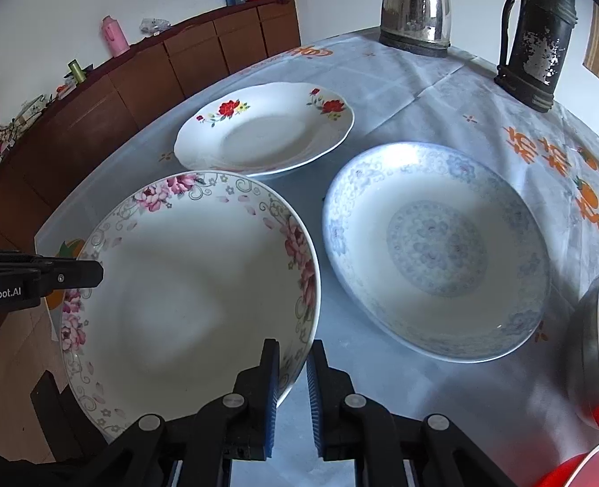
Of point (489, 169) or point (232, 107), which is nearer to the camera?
point (489, 169)

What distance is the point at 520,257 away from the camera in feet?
0.529

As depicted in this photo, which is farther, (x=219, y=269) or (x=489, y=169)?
(x=489, y=169)

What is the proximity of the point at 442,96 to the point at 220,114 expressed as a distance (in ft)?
1.013

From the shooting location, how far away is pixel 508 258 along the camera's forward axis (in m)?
0.167

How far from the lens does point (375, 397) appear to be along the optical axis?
13.9 centimetres

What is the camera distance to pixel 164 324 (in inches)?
5.94

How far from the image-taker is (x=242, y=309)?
0.151 meters

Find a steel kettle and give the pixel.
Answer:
(415, 10)

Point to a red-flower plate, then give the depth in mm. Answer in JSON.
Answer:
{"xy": [265, 131], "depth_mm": 281}

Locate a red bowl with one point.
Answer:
(575, 481)

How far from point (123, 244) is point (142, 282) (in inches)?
1.35

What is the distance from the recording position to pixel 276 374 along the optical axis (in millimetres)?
95

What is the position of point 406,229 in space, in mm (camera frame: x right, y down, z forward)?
(81, -12, 195)

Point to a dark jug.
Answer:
(536, 42)

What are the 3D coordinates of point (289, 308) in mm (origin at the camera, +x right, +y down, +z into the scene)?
(-5, 33, 136)

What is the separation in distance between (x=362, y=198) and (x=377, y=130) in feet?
0.392

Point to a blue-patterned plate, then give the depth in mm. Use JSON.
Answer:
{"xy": [438, 250], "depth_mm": 184}

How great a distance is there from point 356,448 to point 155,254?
17.2 centimetres

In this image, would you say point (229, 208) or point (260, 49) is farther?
point (260, 49)

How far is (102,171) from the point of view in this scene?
0.301 m

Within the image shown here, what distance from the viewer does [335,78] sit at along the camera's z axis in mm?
355
